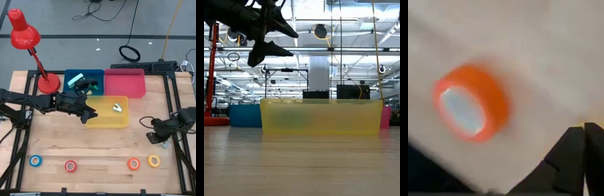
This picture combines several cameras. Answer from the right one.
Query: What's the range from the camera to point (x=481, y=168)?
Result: ~32.7 centimetres
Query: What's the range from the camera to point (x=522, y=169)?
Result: ~28.0 centimetres
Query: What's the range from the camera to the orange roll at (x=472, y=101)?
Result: ~22.5 centimetres
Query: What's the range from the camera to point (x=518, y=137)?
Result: ~25.6 centimetres
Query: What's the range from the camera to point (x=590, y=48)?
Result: ~16.5 centimetres
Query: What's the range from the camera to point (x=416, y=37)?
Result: ~27.1 centimetres
